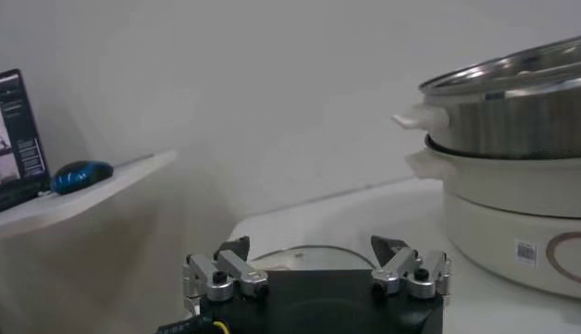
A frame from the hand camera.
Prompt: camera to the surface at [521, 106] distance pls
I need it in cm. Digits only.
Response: 24.7

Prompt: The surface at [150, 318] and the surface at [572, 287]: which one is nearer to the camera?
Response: surface at [572, 287]

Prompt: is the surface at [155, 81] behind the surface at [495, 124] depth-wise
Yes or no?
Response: yes

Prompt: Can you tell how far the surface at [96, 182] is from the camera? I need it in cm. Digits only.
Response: 45.1

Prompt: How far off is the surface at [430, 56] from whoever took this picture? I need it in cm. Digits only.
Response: 61.8

